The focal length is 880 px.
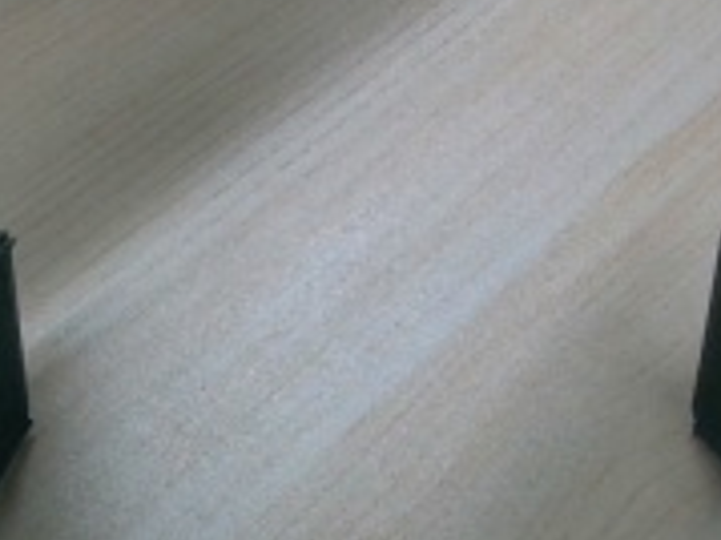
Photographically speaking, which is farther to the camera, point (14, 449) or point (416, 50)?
point (416, 50)

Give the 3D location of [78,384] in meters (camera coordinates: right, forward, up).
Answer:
(-0.034, 0.104, -0.014)

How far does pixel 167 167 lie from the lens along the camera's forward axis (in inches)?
4.66

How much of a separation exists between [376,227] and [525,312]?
2.2cm

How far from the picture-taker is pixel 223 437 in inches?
4.06

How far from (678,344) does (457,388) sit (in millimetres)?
29

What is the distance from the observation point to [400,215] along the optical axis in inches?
4.65

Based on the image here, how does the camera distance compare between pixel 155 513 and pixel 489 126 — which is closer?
pixel 155 513

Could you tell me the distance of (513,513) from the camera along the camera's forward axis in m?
0.10

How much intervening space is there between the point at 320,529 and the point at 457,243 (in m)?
0.04

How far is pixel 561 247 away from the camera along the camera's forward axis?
11.8 centimetres

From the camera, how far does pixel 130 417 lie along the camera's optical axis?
0.10 m

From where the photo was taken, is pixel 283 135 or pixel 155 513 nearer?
pixel 155 513

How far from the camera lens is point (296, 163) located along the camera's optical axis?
120 mm

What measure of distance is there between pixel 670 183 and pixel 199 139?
0.07 m

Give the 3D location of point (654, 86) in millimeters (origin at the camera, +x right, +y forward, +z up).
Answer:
(43, 131, 27)

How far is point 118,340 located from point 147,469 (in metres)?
0.02

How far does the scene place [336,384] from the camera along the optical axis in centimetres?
10.7

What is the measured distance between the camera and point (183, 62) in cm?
12.7

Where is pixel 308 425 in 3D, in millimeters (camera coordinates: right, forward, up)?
(-6, 105, -18)

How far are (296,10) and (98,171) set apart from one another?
0.132 feet
